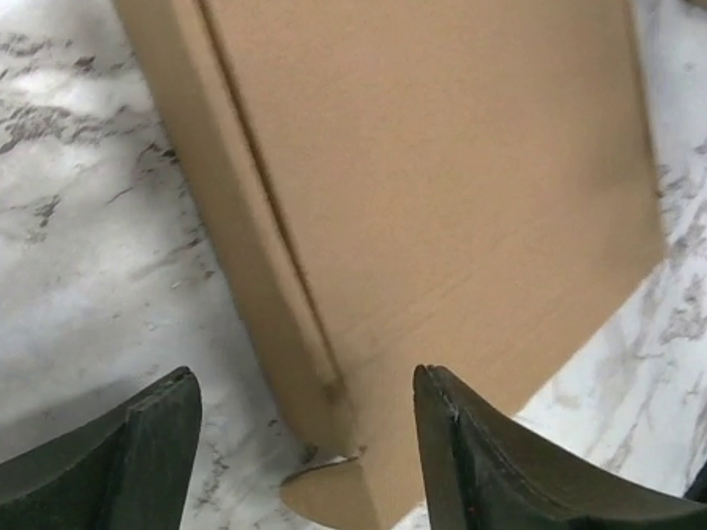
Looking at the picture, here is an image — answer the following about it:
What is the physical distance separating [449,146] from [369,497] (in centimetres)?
10.3

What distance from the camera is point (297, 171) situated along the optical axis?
0.482 feet

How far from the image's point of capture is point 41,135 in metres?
0.139

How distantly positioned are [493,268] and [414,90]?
6.1cm

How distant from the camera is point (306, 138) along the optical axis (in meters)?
0.148

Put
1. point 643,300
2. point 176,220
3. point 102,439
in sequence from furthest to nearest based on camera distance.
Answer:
point 643,300 > point 176,220 > point 102,439

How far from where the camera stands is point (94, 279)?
0.147 meters

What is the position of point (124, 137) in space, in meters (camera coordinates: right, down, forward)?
(-0.056, -0.031, 0.152)

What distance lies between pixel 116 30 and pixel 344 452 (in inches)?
4.77

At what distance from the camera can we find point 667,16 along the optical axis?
354 millimetres

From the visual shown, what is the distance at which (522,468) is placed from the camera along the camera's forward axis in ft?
0.270

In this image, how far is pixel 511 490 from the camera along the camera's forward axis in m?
0.074

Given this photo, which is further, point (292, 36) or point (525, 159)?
point (525, 159)

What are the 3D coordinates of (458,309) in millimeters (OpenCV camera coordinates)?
(32, 14, 186)

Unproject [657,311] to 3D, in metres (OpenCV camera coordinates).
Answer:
(0.176, 0.027, 0.357)

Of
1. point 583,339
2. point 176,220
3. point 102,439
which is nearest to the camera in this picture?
point 102,439

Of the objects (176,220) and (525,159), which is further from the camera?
(525,159)

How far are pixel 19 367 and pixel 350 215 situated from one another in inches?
3.38

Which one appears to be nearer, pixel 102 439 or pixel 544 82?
pixel 102 439

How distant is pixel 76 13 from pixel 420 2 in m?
0.090

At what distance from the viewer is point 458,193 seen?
0.186 metres

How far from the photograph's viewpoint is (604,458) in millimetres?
321
